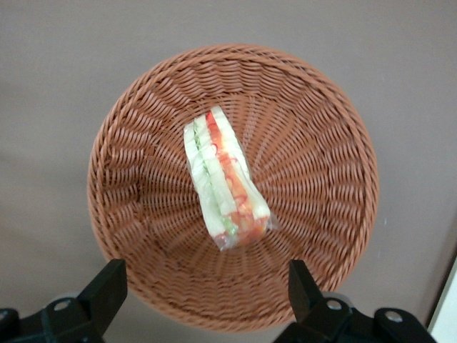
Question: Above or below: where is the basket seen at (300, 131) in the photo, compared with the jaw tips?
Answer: Above.

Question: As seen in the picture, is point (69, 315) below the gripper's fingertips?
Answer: Yes.

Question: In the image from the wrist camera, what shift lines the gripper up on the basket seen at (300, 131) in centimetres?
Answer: 9.3 cm to the right; 7.5 cm up.

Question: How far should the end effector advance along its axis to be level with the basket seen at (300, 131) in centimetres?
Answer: 16.3 cm.

